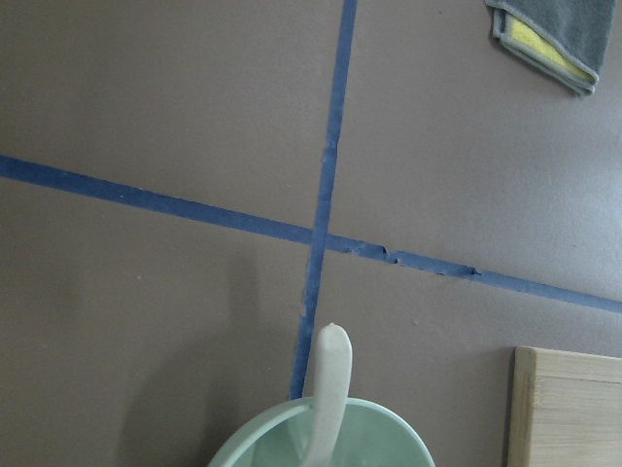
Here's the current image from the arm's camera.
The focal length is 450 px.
[INFO] nearer to lens (point x=514, y=191 / point x=404, y=406): point x=404, y=406
[INFO] Euclidean point x=492, y=307–point x=155, y=97 (inches): 11
[INFO] point x=448, y=427 distance to camera (inches): 12
